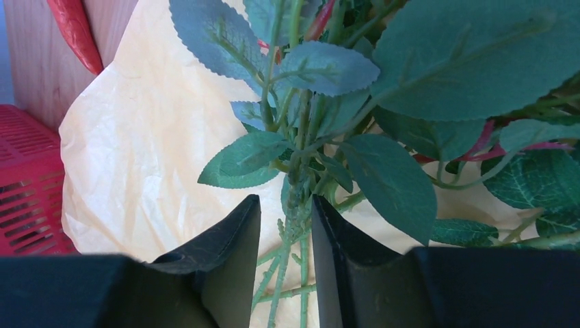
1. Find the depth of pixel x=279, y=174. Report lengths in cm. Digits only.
19.3
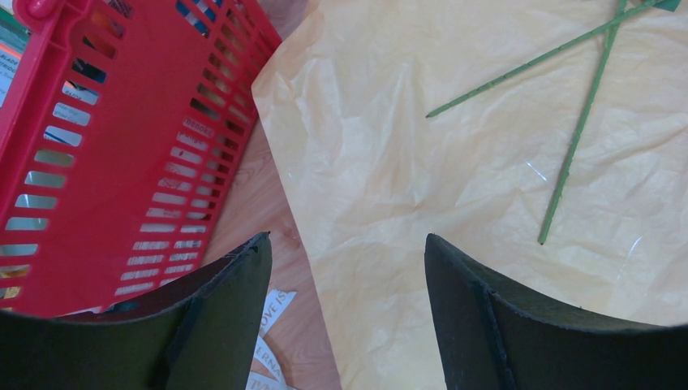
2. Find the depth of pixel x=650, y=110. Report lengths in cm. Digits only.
28.2
